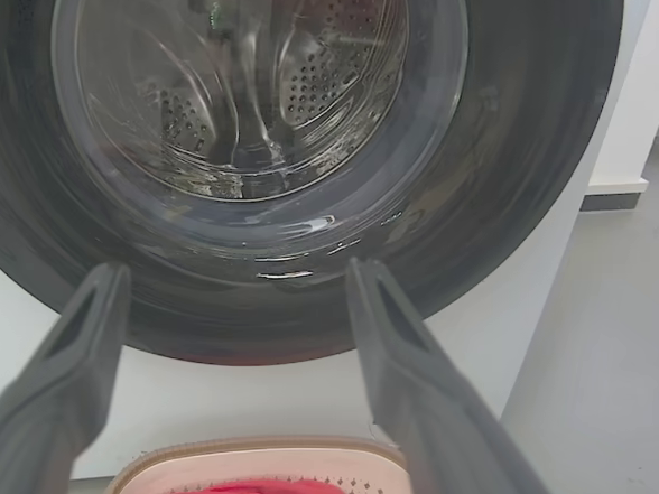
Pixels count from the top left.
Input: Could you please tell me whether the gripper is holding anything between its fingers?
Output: No, it's empty
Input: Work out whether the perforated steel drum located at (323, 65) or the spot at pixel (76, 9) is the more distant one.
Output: The perforated steel drum located at (323, 65).
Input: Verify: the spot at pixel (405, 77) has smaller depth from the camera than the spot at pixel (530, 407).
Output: Yes.
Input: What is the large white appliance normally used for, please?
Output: Washing clothes
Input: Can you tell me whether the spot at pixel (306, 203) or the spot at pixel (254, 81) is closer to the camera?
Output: The spot at pixel (254, 81).
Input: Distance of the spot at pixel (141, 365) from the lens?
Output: 0.520 metres.
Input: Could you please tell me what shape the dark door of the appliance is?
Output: Round
